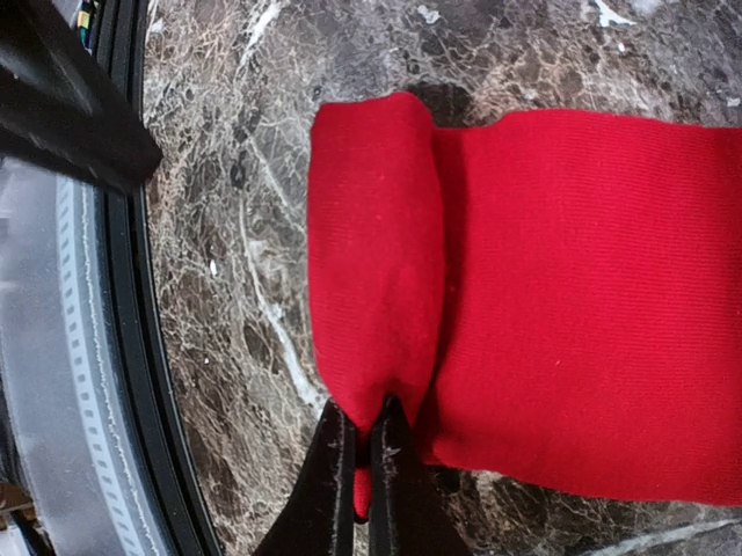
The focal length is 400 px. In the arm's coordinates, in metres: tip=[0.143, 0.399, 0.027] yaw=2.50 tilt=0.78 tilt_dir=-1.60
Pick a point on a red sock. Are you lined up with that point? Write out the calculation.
Red sock: at (557, 291)
Where the gripper would land if lowered vertically: (364, 420)
Error right in the image: about 0.037 m
Error up in the image: about 0.027 m
Image right, in the arm's axes = (cos(yaw), sin(yaw)) = (cos(2.50), sin(2.50)) = (-0.801, 0.598)
Image up, in the arm's axes = (-sin(yaw), cos(yaw)) = (-0.598, -0.801)
Move = error right * image right + error up * image up = 0.037 * (-0.801, 0.598) + 0.027 * (-0.598, -0.801) = (-0.046, 0.000) m
Target = tip + move = (0.143, 0.399) + (-0.046, 0.000) = (0.097, 0.399) m
Distance to move = sqrt((-0.046)^2 + 0.000^2) = 0.046 m
Lined up (within 0.02 m)? 0.046 >= 0.02, so no
